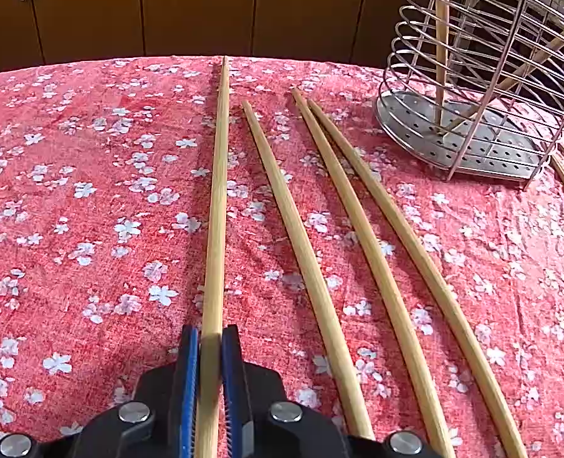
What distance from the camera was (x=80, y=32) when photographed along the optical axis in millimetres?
1052

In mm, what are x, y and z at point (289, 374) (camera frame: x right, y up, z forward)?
(4, -49, 124)

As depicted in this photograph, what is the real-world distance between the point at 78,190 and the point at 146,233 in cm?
4.6

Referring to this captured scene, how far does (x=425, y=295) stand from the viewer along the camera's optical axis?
0.156 metres

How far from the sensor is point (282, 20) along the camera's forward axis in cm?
118.7

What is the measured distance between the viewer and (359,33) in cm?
126.5

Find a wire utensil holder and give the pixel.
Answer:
(487, 85)

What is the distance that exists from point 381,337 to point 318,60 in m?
1.364

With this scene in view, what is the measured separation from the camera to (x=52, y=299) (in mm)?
124

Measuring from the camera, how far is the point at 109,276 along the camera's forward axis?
136mm

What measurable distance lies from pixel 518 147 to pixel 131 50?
4.196ft

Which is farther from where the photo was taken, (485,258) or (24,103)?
(24,103)

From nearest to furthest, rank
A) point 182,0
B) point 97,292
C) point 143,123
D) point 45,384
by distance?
point 45,384 < point 97,292 < point 143,123 < point 182,0

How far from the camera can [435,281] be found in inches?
6.15

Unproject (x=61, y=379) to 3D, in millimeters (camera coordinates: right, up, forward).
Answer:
(-72, -51, 106)

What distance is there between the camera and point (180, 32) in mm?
1151

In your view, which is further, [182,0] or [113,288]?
[182,0]

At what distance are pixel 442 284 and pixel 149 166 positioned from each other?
14.8 centimetres
